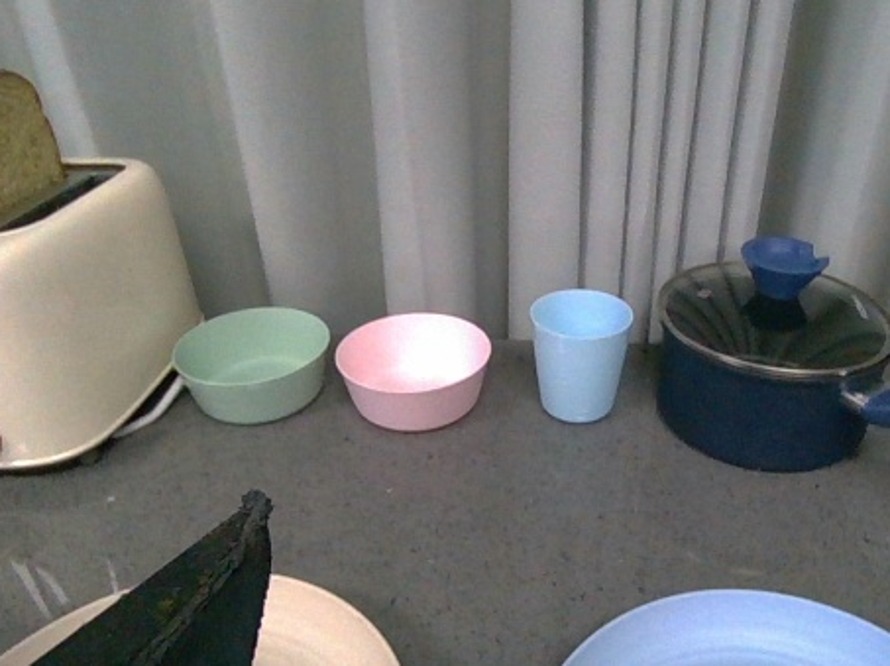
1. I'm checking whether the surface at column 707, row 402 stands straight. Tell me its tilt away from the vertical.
3°
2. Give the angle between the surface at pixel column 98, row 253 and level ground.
87°
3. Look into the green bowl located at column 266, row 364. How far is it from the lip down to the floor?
4 cm
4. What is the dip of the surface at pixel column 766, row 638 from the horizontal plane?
40°
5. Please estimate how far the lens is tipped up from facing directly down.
60°
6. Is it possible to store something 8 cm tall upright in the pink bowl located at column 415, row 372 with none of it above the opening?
no
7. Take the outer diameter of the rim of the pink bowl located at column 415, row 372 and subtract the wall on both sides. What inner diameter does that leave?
11 cm
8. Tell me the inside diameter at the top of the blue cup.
7 cm
